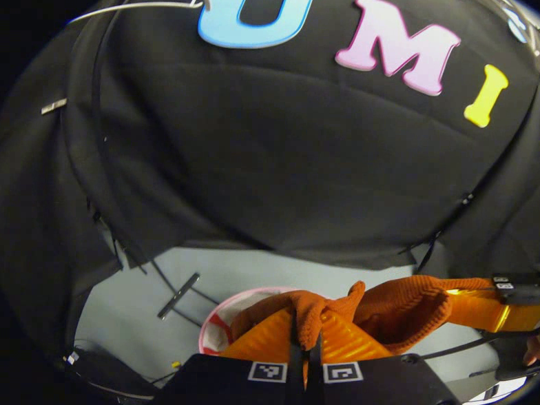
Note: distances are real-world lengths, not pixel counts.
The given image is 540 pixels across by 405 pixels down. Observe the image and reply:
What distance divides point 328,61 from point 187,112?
42.5 centimetres

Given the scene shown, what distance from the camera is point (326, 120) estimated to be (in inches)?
22.37

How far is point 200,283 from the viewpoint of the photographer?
907 millimetres

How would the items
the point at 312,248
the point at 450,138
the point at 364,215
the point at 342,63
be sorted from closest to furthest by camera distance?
the point at 342,63
the point at 450,138
the point at 364,215
the point at 312,248

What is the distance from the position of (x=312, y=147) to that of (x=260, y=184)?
22.8cm

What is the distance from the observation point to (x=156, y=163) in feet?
2.356

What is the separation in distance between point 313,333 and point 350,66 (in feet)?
2.052

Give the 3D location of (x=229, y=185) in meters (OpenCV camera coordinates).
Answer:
(-0.143, -0.067, 0.764)

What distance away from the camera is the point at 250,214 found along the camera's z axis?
2.818ft

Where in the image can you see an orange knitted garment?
[397,302]

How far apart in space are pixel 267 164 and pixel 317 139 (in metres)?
0.182

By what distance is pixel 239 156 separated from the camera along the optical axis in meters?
0.676

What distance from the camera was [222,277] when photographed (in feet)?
3.058

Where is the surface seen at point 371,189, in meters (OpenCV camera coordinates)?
(0.367, -0.057, 0.737)

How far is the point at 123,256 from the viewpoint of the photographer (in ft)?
3.162

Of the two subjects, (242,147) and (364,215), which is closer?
(242,147)

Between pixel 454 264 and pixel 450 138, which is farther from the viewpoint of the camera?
pixel 454 264

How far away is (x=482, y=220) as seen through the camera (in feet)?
2.363

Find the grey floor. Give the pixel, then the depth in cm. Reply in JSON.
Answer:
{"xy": [279, 273], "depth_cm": 95.9}

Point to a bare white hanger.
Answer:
(143, 5)
